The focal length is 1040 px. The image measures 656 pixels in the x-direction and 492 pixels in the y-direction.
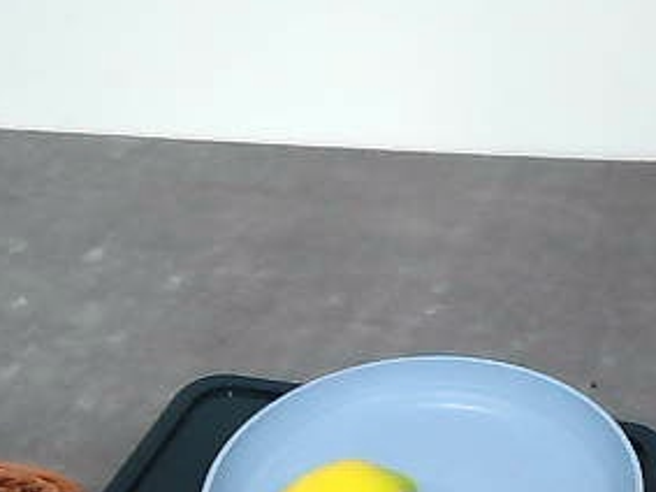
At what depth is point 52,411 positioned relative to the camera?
59.1cm

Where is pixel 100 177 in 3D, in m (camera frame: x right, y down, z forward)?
(-0.182, -0.054, 0.861)

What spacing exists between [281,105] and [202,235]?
6.48 inches

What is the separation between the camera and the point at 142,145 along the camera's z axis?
2.988 ft

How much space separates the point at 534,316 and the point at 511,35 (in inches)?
9.93

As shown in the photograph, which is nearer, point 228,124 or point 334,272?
point 334,272

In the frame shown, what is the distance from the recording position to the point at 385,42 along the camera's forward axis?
0.815 metres

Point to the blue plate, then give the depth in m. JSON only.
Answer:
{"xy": [511, 479], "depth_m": 0.485}

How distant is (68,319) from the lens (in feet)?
2.218

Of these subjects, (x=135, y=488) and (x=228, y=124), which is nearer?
(x=135, y=488)

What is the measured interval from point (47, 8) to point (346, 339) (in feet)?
1.468

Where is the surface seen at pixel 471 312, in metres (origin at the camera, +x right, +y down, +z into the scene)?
(0.088, 0.040, 0.634)

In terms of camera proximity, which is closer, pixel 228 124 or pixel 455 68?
pixel 455 68

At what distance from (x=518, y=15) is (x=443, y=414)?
360 millimetres

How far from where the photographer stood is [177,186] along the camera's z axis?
833 millimetres

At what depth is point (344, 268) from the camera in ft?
2.282

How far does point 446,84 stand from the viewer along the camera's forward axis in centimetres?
81.4

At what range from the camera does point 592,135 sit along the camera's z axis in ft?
2.603
